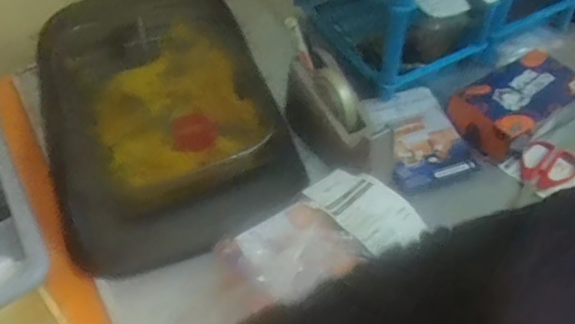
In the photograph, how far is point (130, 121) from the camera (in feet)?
2.486

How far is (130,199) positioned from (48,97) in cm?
17.1

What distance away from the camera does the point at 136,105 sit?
0.760m

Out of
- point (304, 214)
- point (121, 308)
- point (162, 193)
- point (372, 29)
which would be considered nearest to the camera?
point (304, 214)

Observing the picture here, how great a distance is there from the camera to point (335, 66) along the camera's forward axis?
2.243 ft

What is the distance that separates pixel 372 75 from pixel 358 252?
0.332 m

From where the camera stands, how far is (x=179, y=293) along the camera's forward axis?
60.5 centimetres

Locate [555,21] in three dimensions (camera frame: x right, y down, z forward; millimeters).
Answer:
(437, -229, 850)

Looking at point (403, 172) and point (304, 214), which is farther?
point (403, 172)

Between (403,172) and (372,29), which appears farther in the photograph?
(372,29)

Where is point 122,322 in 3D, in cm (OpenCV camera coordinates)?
(-19.5, 18.9, 61.3)

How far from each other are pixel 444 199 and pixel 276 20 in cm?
44.1

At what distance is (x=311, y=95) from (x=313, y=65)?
0.040 metres

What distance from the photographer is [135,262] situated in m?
0.677

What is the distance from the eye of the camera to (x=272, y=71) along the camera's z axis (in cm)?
94.9

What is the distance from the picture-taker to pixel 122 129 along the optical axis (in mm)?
759

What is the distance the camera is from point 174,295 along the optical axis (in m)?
0.606

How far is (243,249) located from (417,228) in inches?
7.12

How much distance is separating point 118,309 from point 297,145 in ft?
1.010

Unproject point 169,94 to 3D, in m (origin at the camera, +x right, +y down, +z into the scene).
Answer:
(-0.179, -0.103, 0.791)

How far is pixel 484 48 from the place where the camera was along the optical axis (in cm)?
85.6

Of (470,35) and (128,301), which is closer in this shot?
(128,301)

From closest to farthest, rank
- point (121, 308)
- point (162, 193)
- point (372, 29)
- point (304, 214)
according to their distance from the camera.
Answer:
1. point (304, 214)
2. point (121, 308)
3. point (162, 193)
4. point (372, 29)
